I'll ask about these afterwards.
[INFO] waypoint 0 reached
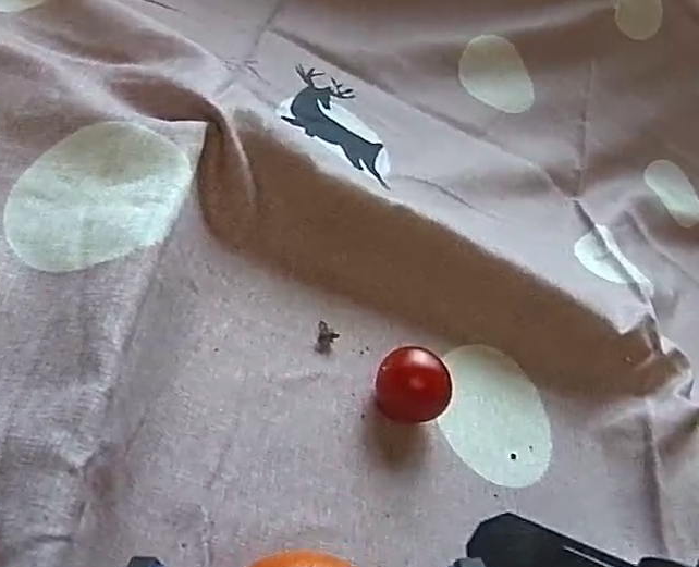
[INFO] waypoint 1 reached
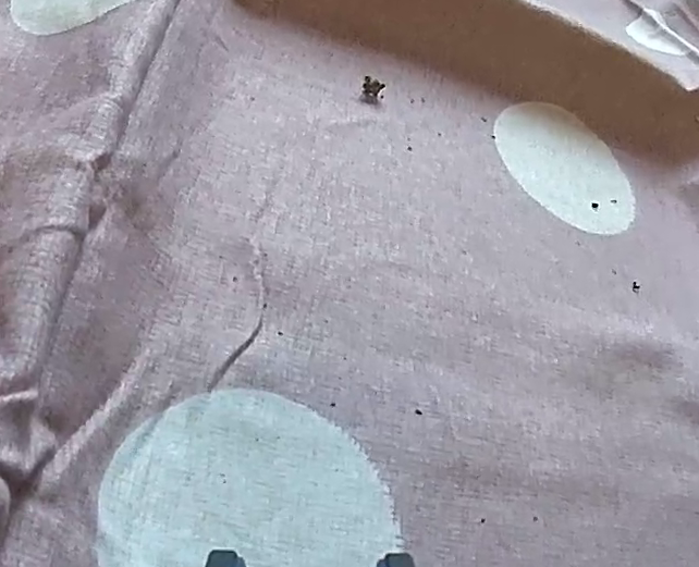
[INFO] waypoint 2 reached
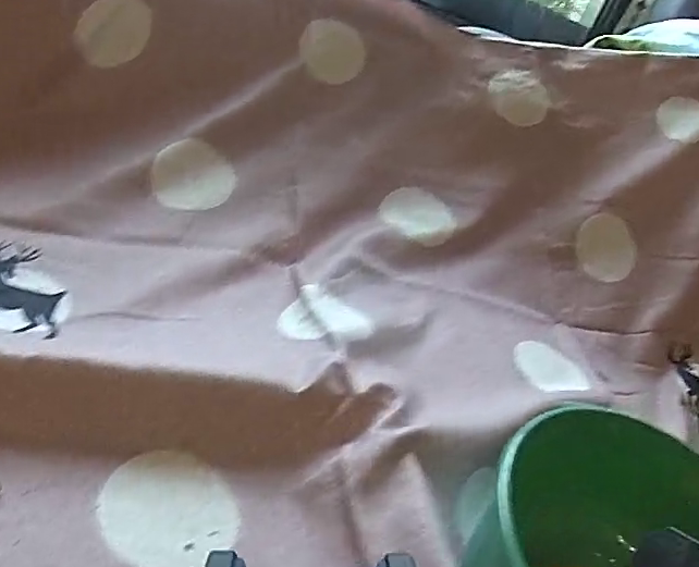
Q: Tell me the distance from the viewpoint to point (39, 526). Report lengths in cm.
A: 25.0
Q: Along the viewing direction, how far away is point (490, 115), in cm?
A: 64.4
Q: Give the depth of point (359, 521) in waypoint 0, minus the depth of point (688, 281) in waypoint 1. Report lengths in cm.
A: -3.1
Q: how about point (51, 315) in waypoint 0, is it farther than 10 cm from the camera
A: Yes
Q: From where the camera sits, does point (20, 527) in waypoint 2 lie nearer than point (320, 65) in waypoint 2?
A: Yes
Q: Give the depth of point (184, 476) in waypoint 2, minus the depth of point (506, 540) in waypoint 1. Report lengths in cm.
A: 15.6
